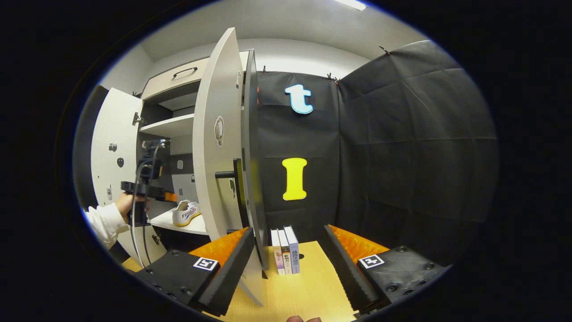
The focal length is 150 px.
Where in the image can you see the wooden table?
[304, 286]

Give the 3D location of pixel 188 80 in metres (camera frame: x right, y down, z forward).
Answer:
(-0.369, -0.355, 0.350)

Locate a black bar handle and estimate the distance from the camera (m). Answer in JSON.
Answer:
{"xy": [232, 174], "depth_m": 0.180}

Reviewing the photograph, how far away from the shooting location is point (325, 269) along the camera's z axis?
51.6 cm

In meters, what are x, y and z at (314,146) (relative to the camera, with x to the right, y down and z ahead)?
(0.201, -0.146, 1.009)

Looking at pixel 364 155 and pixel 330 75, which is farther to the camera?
pixel 330 75

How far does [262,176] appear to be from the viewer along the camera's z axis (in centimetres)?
93.6

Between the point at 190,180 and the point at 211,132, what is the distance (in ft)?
2.160

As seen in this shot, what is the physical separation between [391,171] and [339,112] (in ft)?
2.232

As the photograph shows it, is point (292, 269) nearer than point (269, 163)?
Yes

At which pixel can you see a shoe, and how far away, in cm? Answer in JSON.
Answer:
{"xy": [187, 212], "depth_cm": 45.3}

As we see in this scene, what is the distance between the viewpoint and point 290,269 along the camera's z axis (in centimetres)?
49.9

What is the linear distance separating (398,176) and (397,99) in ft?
1.548

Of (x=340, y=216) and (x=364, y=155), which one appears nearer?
(x=364, y=155)

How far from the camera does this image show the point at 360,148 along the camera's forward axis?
849 mm

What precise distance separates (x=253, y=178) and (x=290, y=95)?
82.7 cm

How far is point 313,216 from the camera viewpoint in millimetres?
1038

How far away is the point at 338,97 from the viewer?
1037 mm

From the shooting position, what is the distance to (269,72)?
3.086 feet

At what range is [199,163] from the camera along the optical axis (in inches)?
5.61
